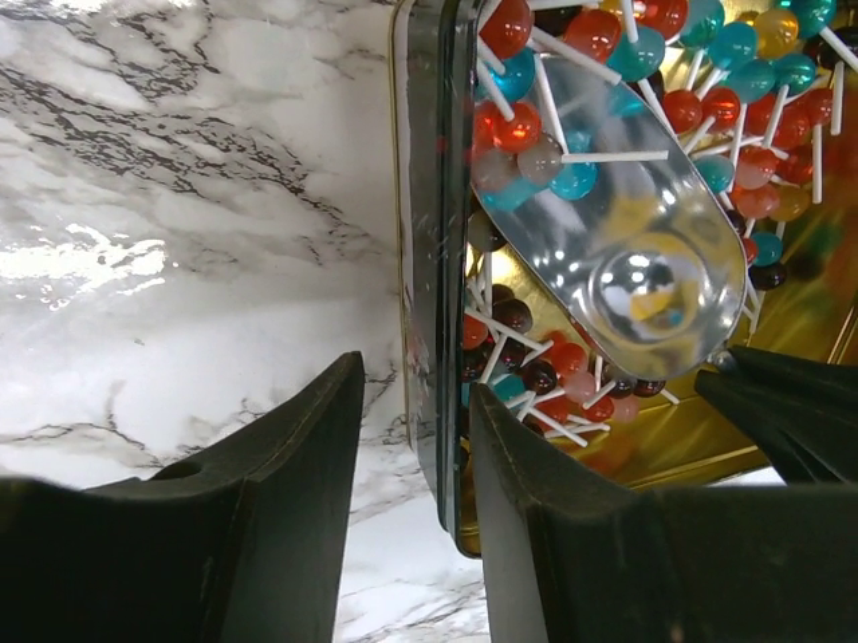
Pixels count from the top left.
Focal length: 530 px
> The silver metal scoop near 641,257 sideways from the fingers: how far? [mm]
right 70
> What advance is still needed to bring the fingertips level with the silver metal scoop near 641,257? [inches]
1.5
